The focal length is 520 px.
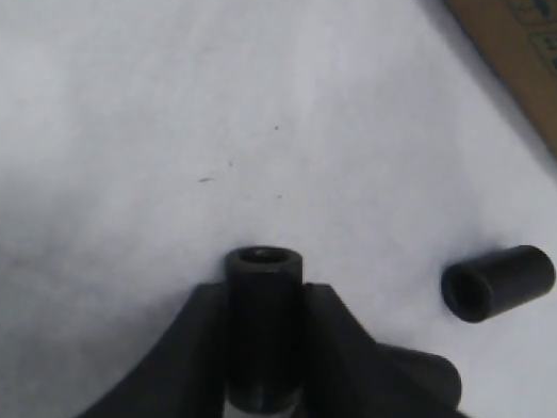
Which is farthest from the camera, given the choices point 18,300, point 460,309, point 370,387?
point 460,309

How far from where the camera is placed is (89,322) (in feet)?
0.358

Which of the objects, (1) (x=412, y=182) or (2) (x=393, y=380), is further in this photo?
(1) (x=412, y=182)

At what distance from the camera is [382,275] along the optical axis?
15.3 cm

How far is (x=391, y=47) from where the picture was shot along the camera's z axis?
0.464 feet

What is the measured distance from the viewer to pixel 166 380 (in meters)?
0.079

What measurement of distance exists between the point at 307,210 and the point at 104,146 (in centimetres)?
5.4

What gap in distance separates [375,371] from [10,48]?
8.4 centimetres

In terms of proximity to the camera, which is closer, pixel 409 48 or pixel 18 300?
pixel 18 300

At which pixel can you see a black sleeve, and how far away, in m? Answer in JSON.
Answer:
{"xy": [265, 331], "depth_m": 0.109}

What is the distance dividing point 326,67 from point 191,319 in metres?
0.071

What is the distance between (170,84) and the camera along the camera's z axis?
0.110 meters

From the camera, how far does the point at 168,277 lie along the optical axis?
11.7 centimetres

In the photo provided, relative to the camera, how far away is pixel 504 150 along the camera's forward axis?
0.174 m

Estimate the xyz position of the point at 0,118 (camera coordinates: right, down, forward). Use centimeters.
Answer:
(-5.1, -1.6, 9.4)

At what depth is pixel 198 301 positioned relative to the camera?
105 mm

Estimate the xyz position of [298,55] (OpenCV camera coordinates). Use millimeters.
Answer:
(5, -37, 126)

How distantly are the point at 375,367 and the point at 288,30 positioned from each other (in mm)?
79
